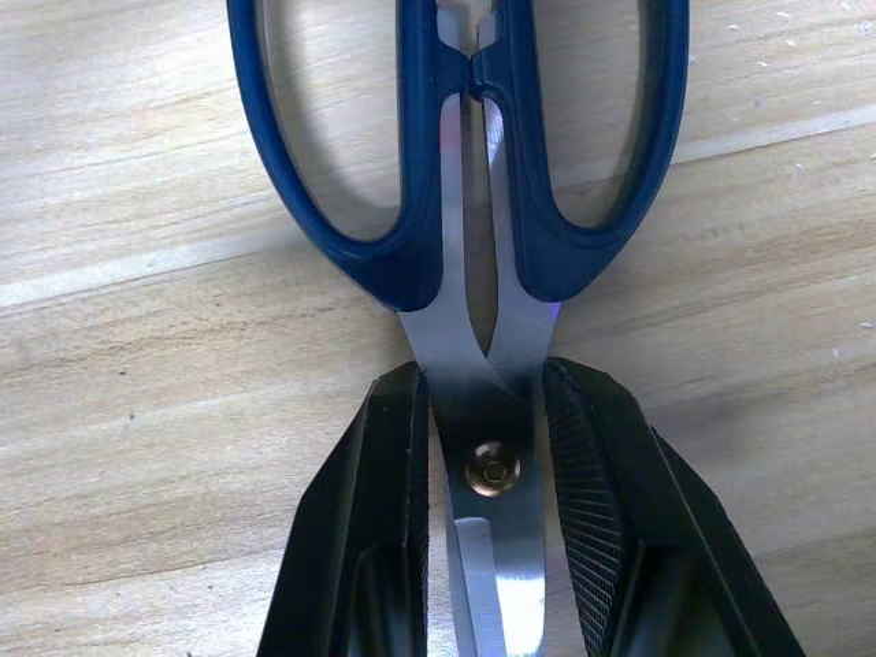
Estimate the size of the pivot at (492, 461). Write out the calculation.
Real size ≈ 1.0 cm
Edges: (492, 441), (492, 496)
Apparent size = 496 - 441 = 55 px
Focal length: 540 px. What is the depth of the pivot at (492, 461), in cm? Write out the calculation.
Depth = focal length · real size / apparent size = 540 · 1.0 / 55 = 9.8 cm
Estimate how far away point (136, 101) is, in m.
0.108
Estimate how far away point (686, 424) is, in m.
0.107
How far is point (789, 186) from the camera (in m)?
0.108
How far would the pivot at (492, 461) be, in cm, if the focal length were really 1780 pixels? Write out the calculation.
Depth = focal length · real size / apparent size = 1780 · 1.0 / 55 = 32.4 cm
